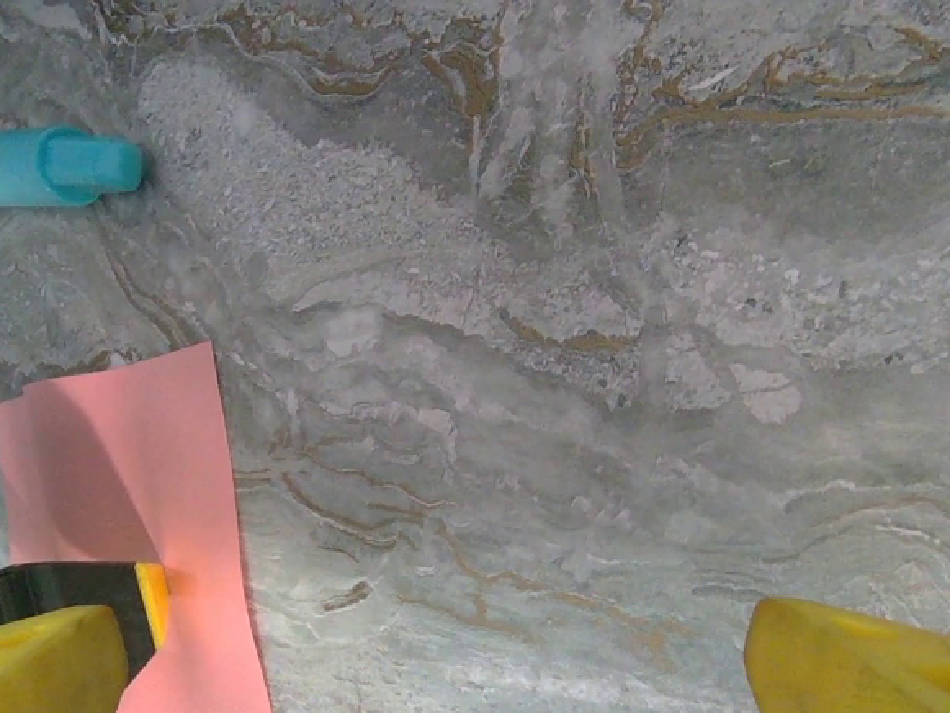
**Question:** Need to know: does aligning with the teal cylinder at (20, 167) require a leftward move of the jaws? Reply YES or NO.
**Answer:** YES

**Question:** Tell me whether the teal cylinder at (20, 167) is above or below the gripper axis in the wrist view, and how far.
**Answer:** Approximately 45 millimeters up.

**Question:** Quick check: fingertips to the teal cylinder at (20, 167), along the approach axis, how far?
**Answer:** 205 millimeters or so.

